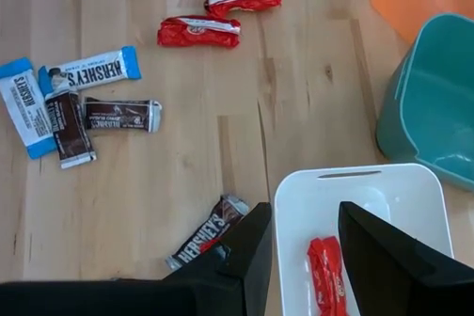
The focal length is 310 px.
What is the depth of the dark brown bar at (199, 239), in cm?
27.6
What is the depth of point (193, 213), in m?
0.293
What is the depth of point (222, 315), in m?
0.045
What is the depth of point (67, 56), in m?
0.305
